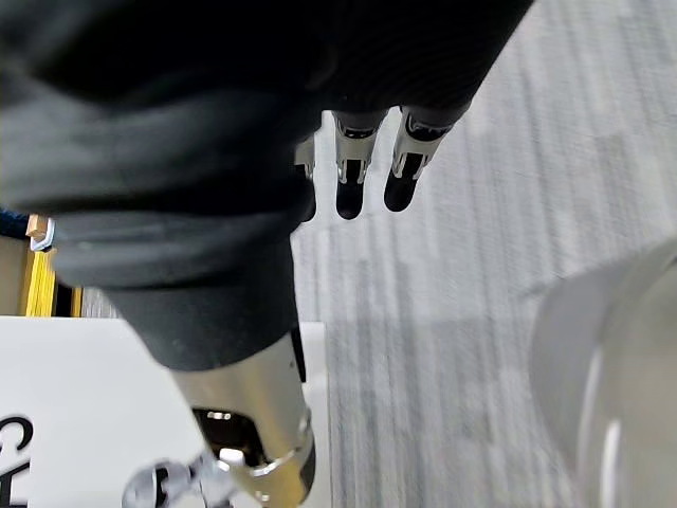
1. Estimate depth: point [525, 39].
approx. 54.9 centimeters
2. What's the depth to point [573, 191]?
approx. 49.0 centimeters
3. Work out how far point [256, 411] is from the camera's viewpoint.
approx. 6.6 centimeters
